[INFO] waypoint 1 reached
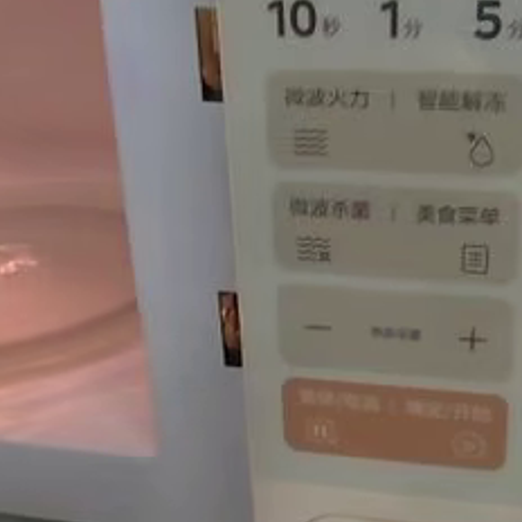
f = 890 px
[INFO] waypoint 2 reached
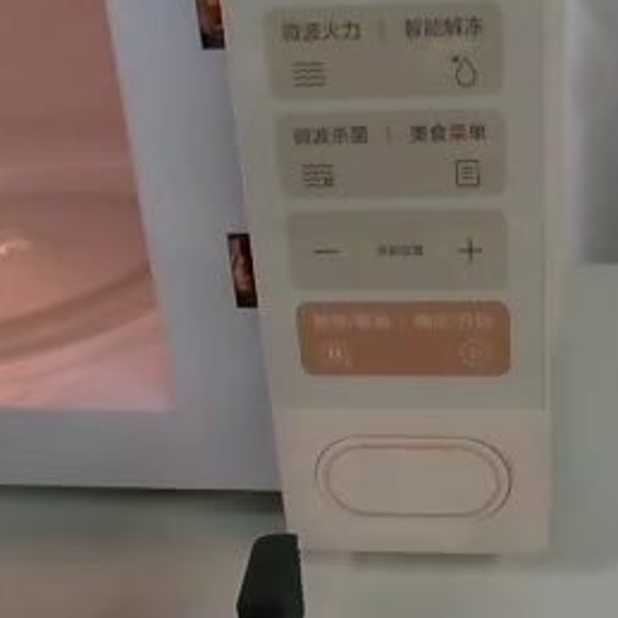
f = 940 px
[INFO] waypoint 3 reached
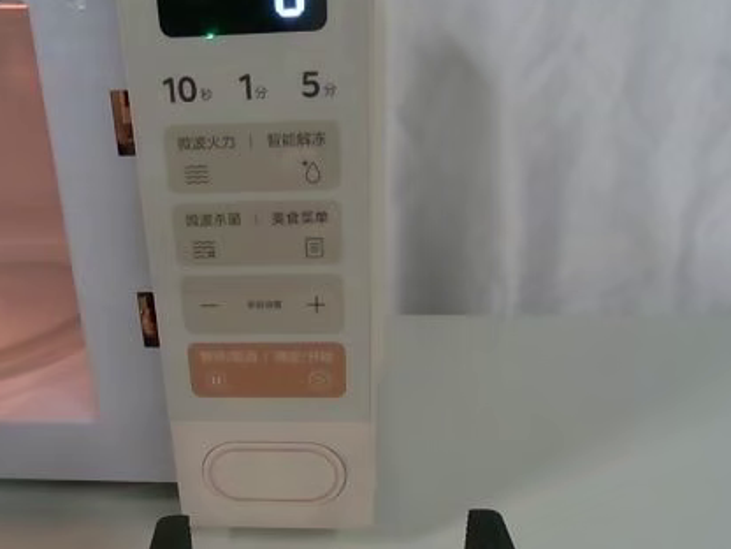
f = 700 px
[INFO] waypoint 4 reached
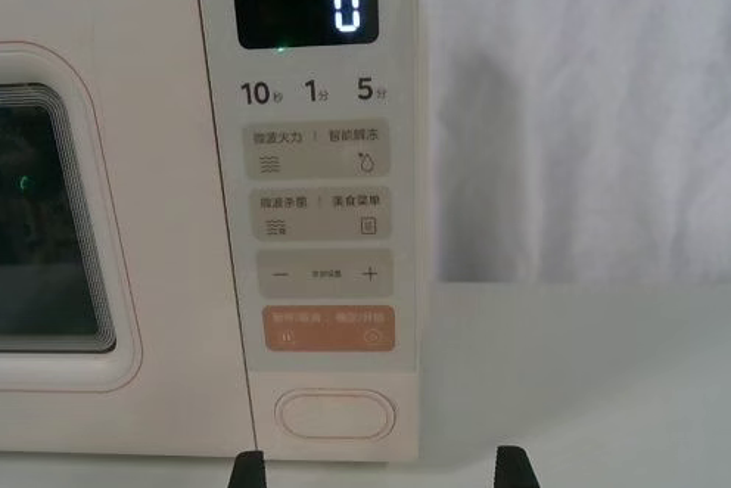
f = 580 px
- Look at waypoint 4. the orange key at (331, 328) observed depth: 259mm
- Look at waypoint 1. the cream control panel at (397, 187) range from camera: 204mm
